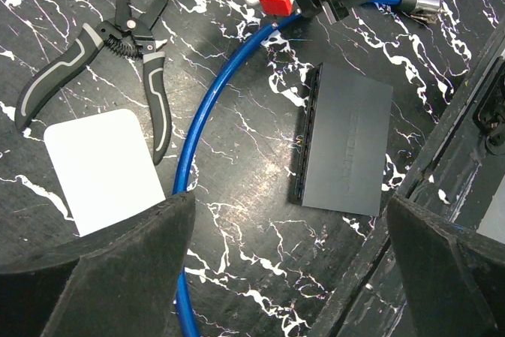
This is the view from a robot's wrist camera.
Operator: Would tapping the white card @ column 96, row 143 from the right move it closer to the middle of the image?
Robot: no
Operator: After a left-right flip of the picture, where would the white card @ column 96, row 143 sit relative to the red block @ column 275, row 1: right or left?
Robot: right
